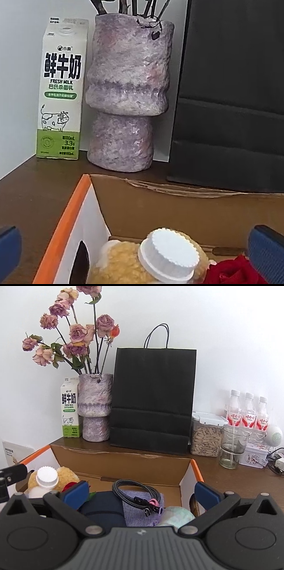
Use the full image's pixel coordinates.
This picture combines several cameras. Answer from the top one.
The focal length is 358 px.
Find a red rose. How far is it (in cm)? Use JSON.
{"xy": [236, 279], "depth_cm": 22.5}
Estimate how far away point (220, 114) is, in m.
0.522
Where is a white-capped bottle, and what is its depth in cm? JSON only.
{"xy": [170, 256], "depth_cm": 21.6}
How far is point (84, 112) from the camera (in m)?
0.594
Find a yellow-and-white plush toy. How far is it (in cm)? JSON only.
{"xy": [119, 275], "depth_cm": 21.7}
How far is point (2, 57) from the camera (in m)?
0.664
